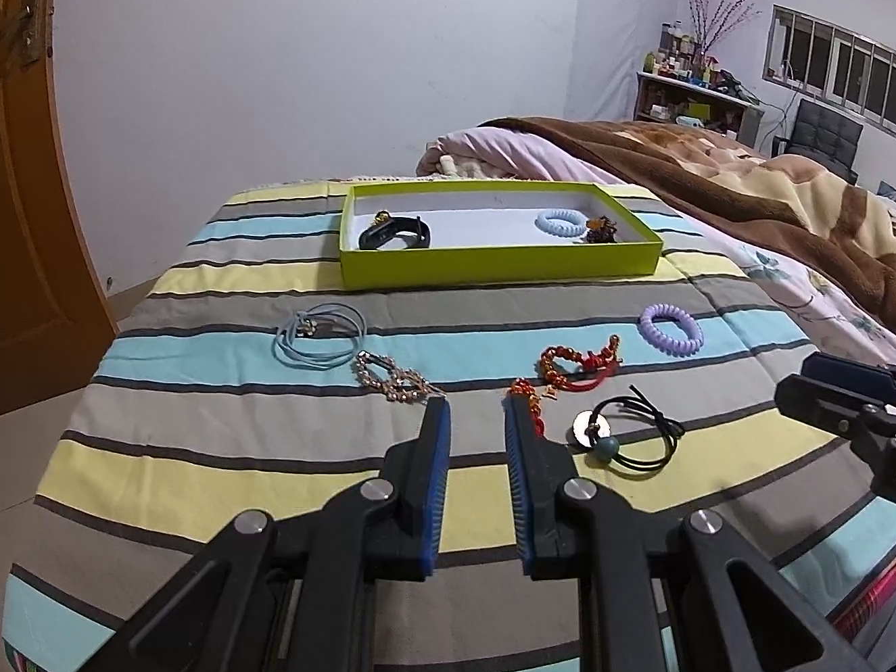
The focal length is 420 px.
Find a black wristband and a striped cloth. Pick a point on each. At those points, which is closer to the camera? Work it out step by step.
Black wristband: at (378, 234), depth ≈ 35.5 cm
Striped cloth: at (190, 429), depth ≈ 18.4 cm
Comparison: 18.4 < 35.5
Answer: striped cloth
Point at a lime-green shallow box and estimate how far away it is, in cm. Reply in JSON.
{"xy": [479, 219], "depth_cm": 42.8}
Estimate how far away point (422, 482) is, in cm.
8.1
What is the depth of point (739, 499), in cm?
17.3
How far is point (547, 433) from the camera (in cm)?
21.4
